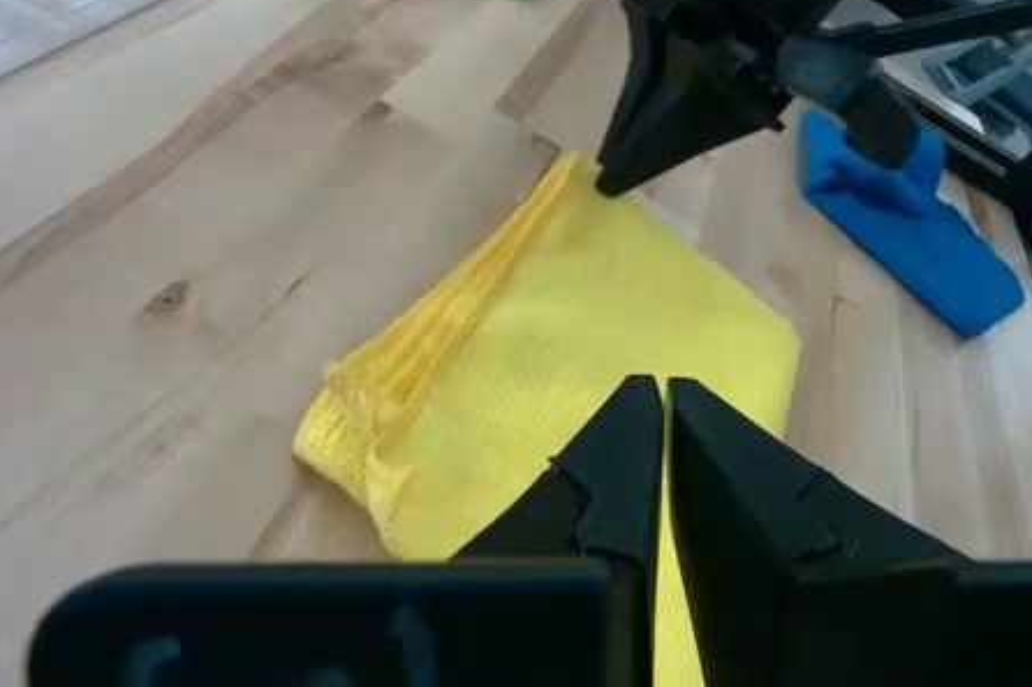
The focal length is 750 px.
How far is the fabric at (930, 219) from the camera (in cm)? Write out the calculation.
Real size ~ 17.9 cm
Edge pixels: (810, 111), (1021, 302)
Size in pixels = sqrt((1021 - 810)**2 + (302 - 111)**2) = 285 px
Distance from the camera = focal length * real size / size in pixels = 750 * 17.9 / 285 = 47.1 cm
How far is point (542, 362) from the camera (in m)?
0.27
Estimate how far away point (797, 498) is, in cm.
6.8
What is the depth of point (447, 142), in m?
0.33
